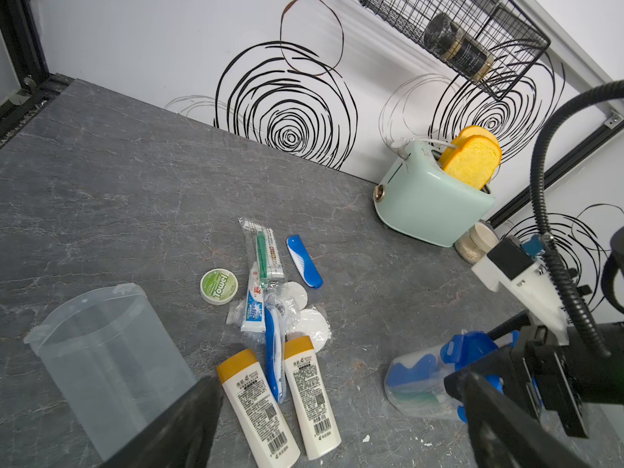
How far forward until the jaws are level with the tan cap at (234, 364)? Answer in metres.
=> 0.136 m
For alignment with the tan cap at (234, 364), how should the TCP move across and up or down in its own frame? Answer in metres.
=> 0.116 m left and 0.160 m down
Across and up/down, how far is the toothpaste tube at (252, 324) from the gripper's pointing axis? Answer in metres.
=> 0.106 m left and 0.146 m down
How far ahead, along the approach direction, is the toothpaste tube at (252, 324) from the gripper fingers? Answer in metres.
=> 0.179 m
